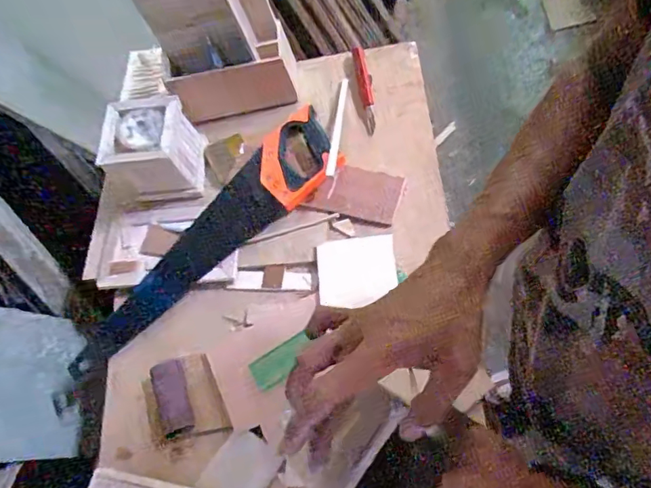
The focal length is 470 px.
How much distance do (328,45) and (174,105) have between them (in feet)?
3.719

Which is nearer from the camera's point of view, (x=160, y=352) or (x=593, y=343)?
(x=593, y=343)

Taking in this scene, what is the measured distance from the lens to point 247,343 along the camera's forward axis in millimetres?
698

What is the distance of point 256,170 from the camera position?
0.790m

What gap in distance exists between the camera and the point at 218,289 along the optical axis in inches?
29.47

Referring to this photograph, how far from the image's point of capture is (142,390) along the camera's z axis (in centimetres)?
69.3

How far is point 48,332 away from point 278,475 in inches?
16.95

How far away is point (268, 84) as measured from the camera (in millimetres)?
842

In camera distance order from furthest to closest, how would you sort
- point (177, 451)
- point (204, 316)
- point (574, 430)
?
1. point (204, 316)
2. point (177, 451)
3. point (574, 430)

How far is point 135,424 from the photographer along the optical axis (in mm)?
679

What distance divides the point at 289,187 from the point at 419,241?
217 millimetres

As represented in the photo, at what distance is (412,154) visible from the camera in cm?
78.8

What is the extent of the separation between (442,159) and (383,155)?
9.8cm

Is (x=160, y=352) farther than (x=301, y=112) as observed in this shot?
No

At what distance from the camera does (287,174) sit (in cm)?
77.5

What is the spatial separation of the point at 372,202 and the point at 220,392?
1.172 ft

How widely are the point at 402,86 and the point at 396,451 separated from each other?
0.701m

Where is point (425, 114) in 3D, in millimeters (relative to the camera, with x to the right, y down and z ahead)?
(177, -222, 821)

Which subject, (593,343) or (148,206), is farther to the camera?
(148,206)

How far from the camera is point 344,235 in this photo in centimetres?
73.6

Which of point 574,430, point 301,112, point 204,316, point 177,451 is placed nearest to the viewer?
point 574,430

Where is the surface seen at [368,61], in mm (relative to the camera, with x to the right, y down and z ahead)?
(84, -326, 887)

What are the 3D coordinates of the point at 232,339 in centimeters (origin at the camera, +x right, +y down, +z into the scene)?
(-13.0, 13.9, 70.5)
